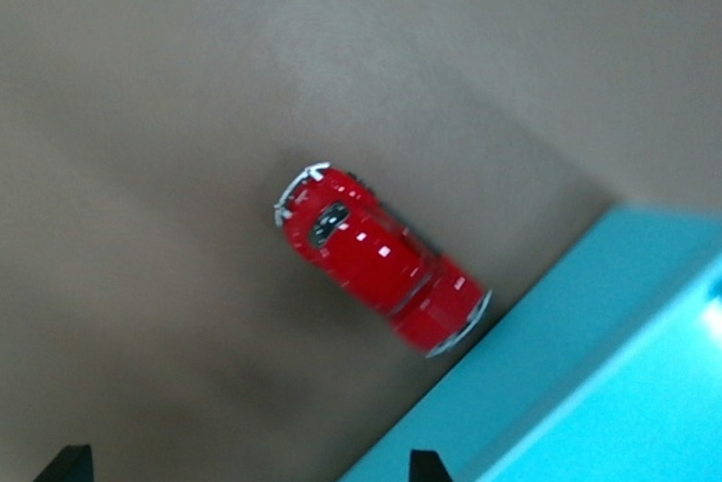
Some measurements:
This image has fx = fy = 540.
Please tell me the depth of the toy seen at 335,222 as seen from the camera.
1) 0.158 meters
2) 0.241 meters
2
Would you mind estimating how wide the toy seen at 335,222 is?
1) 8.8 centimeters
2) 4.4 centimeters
2
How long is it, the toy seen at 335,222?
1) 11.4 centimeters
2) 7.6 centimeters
1
